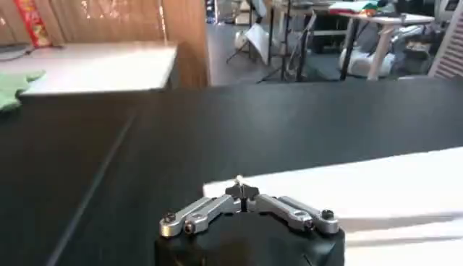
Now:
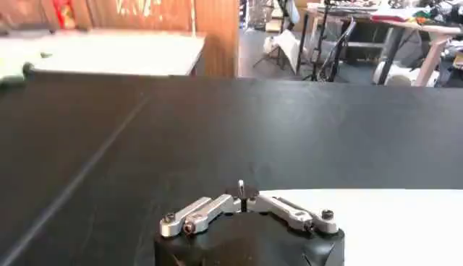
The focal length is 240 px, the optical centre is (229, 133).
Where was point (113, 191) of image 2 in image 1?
[124, 190]
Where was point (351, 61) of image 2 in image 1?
[318, 49]
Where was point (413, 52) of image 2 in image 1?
[371, 37]
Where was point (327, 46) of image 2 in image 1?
[293, 38]
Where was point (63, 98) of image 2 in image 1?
[61, 120]
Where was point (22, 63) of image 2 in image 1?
[15, 91]
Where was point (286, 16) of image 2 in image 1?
[254, 10]
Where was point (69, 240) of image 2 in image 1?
[102, 226]
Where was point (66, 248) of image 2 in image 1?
[101, 230]
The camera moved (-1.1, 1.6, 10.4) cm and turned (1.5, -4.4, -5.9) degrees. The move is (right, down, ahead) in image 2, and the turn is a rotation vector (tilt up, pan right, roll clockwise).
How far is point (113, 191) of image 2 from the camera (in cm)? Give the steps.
Same point in image 1: (124, 190)
Lens distortion: small
With the camera's turn undone = (124, 190) rotated by (-1.5, 4.4, 5.9) degrees = (139, 185)
Disparity in x = 139 - 113 = 26 px
Pixels from centre = 139 - 229 = -90 px
Depth = (focal length * move right - pixels from centre * move ahead) / disparity = (240 * (-1.1) - (-90) * 10.4) / 26 = (-264 - (-936)) / 26 = 672 / 26 = 25.8 cm
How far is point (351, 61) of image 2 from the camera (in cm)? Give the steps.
Same point in image 1: (318, 49)
Lens distortion: small
With the camera's turn undone = (318, 49) rotated by (-1.5, 4.4, 5.9) degrees = (347, 64)
Disparity in x = 347 - 351 = -4 px, too small to triangulate
Depth: about 358.0 cm
